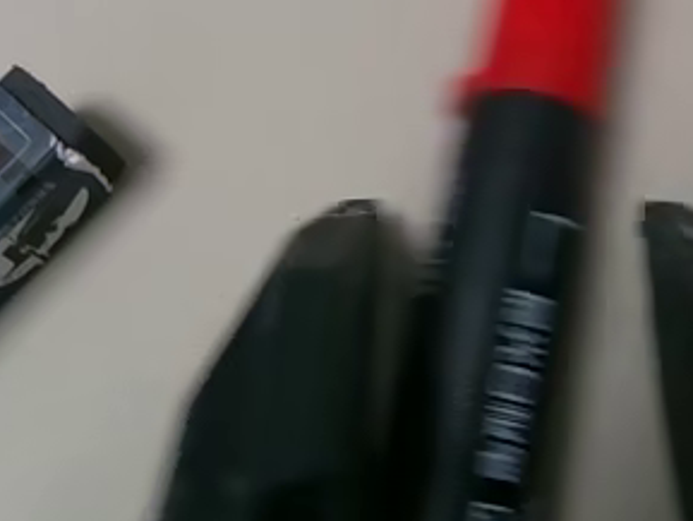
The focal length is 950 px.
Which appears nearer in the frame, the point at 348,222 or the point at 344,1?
the point at 348,222

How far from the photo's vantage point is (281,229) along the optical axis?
12.3 cm

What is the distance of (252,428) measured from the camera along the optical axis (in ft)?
0.27

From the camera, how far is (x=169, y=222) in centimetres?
12.6

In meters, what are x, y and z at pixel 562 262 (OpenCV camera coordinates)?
(0.025, 0.000, 0.108)

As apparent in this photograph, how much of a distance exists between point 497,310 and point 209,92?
0.169 feet

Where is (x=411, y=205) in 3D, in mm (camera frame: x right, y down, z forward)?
(8, -7, 122)

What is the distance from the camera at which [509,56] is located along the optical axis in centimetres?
11.6

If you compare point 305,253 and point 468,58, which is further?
point 468,58

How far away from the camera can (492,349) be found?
0.10 meters

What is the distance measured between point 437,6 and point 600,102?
2.7cm

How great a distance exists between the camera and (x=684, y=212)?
4.32 inches

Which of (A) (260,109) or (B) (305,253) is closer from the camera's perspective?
(B) (305,253)

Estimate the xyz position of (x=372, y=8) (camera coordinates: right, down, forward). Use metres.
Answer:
(0.004, -0.035, 0.130)

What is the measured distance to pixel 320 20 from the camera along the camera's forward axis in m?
0.13

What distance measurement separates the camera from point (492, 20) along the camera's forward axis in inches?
4.80

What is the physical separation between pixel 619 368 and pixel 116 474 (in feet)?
0.20

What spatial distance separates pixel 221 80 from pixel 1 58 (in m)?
0.03

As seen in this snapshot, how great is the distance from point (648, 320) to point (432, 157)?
0.03 m

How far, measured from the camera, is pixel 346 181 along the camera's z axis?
0.12m

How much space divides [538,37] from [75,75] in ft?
0.21
